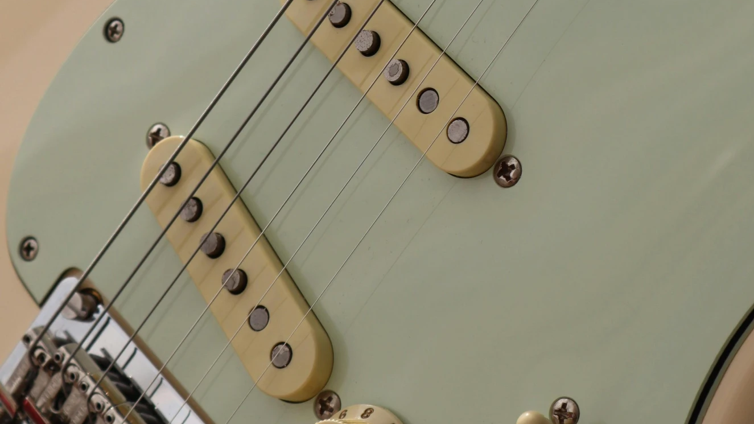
Give an estimate of the overall length of the single-coil pickup at (237, 274). (Unit: inches)
Answer: About 2.9 inches.
Before the grasp: does the single-coil pickup at (237, 274) fit within a 0.4 inches grip aperture?
Answer: No.
Where along the depth axis is the single-coil pickup at (237, 274), counting from the camera? (Unit: inches)
Answer: About 16.5 inches.
